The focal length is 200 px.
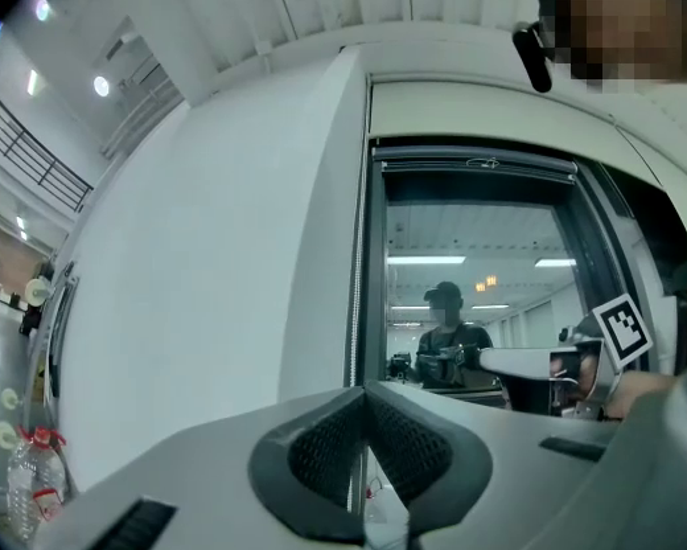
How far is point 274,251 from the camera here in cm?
23.5

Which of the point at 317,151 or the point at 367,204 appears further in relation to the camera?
the point at 367,204

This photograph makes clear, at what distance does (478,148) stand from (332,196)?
62.3 centimetres

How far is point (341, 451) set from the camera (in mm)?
75

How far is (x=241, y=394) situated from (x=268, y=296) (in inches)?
4.26

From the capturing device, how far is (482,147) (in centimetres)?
55.3

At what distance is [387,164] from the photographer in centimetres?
63.7

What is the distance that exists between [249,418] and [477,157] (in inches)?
33.14

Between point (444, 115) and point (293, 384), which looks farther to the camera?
point (444, 115)

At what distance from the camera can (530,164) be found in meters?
0.50

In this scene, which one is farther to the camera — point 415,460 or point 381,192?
point 381,192

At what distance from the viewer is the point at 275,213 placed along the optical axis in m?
0.26

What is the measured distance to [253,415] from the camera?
0.06 metres

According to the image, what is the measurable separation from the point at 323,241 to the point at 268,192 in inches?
4.38

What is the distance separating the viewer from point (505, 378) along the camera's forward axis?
14.9 centimetres

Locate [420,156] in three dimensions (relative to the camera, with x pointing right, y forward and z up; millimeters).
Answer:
(258, 605, 413)

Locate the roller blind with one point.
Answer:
[474, 159]

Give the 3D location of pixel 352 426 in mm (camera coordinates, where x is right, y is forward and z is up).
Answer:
(3, 86, -78)
